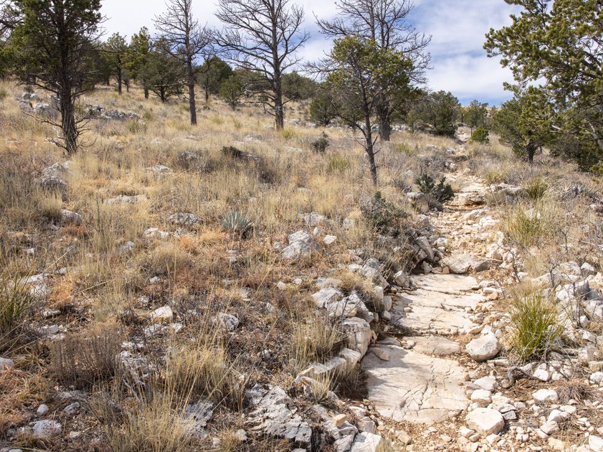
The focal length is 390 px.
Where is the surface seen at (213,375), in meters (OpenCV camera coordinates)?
(-0.62, 1.05, 2.74)

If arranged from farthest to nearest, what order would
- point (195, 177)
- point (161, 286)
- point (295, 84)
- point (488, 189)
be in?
1. point (295, 84)
2. point (488, 189)
3. point (195, 177)
4. point (161, 286)

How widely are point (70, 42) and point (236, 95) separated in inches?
865

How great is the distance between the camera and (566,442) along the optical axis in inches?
102

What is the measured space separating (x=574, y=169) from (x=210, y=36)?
1494 cm

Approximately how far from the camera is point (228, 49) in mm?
16043

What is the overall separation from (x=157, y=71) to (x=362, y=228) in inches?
1046

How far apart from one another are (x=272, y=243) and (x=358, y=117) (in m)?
5.71

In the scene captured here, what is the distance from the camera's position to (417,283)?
5490 mm

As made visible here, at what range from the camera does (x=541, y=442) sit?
2669 millimetres

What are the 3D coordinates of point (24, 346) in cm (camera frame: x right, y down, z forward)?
(-201, 88, 283)

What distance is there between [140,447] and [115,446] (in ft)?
0.43

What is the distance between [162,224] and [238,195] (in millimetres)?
1981

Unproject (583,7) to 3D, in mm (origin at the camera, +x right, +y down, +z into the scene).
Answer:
(2981, -2309, 4076)

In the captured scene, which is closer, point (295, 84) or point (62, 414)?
point (62, 414)

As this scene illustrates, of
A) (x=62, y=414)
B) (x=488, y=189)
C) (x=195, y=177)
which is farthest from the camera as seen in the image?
(x=488, y=189)

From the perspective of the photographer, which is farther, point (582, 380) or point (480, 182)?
point (480, 182)

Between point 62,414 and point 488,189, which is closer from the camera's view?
point 62,414

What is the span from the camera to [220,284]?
13.6 ft

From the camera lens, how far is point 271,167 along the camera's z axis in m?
9.72

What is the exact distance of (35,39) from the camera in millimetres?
8300

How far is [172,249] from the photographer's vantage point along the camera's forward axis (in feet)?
14.4

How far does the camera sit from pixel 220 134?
1491 cm
